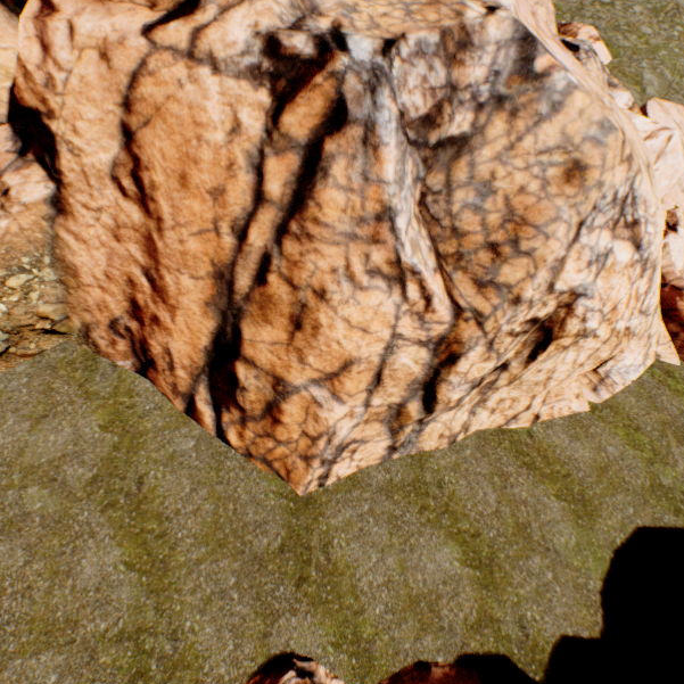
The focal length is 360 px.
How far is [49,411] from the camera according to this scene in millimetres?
8439

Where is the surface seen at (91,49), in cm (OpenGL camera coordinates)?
(-432, 504, -630)

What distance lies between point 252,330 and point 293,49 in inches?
185

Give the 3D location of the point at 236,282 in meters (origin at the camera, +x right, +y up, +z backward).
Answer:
(-2.02, 1.13, -6.96)

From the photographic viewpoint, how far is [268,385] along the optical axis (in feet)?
24.9

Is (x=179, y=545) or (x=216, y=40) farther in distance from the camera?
(x=179, y=545)

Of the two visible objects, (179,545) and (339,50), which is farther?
(179,545)

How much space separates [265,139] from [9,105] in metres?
7.38

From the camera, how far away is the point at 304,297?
6.60 metres

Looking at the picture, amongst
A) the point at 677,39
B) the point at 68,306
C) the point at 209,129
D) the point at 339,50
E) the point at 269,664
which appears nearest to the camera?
the point at 339,50

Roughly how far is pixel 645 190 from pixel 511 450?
6432 mm

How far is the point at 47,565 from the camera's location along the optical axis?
7.02 meters

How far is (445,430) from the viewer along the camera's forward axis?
29.5 feet

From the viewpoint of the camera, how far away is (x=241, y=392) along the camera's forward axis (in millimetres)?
7927

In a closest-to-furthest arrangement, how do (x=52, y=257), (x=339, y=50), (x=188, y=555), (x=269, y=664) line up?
(x=339, y=50), (x=269, y=664), (x=188, y=555), (x=52, y=257)

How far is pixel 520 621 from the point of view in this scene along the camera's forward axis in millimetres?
7502

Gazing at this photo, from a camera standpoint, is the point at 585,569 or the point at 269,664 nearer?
the point at 269,664

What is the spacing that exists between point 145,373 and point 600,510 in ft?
38.6

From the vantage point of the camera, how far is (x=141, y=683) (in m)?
6.33

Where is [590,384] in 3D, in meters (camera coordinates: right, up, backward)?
(7.47, -1.27, -10.90)

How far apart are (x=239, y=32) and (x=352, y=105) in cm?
232

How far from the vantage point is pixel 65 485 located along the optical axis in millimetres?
7799

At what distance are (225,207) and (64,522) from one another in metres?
7.06
